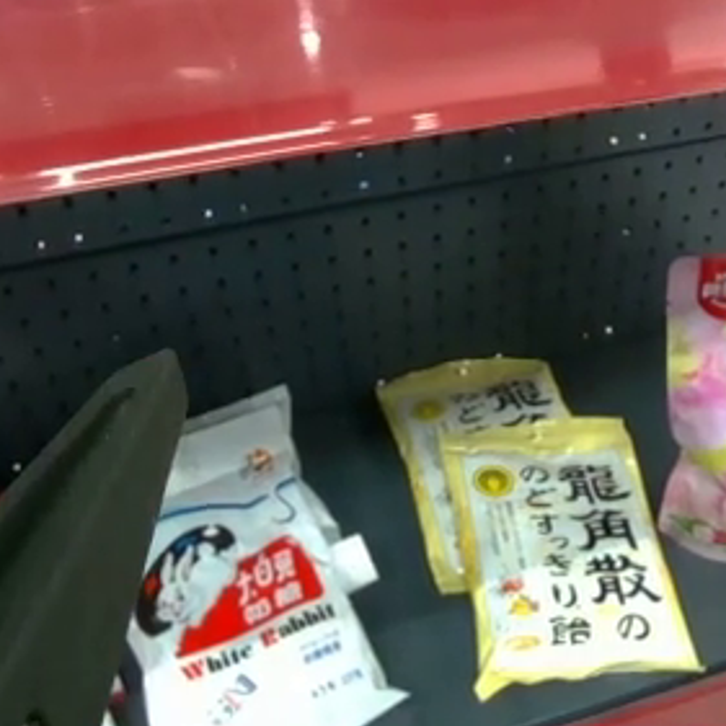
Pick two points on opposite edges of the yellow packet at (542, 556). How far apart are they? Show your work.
True size ~ 12.1 cm
Endpoints: (469, 567), (658, 541)
Size in pixels = sqrt((658 - 469)**2 + (567 - 541)**2) = 191 px
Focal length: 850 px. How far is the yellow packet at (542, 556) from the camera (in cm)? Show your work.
Depth = focal length * true size / size in pixels = 850 * 12.1 / 191 = 53.8 cm
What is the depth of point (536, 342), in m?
0.672
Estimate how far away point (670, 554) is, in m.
0.554
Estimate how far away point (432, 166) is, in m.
0.552
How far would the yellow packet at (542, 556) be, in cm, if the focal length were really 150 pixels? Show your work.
Depth = focal length * true size / size in pixels = 150 * 12.1 / 191 = 9.5 cm
